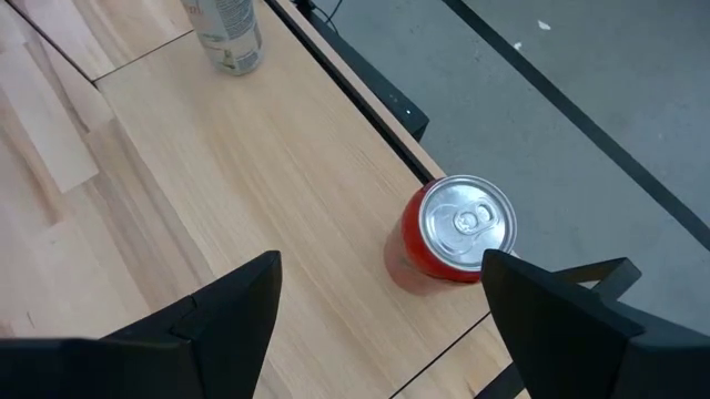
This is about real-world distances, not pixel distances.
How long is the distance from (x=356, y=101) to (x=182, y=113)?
17.8 cm

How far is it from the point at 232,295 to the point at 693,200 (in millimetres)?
1750

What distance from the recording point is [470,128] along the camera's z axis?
1.346m

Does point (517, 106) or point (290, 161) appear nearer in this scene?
point (290, 161)

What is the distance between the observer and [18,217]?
359 millimetres

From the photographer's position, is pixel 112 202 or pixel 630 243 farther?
pixel 630 243

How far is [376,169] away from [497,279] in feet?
0.810

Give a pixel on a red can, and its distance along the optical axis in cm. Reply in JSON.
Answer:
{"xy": [457, 231], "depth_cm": 19.6}

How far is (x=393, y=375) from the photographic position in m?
0.282

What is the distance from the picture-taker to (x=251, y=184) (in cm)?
33.1

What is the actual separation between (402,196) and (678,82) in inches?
69.75

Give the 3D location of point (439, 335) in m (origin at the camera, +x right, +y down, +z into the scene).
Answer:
(0.071, 0.109, 0.293)

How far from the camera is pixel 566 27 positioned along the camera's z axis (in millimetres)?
1526

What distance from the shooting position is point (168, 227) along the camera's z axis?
0.361 metres

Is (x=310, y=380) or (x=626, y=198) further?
(x=626, y=198)

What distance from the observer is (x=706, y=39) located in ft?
5.009

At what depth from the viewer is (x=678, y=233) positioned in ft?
4.083

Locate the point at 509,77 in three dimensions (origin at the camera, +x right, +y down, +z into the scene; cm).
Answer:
(62.8, -50.2, 143.1)
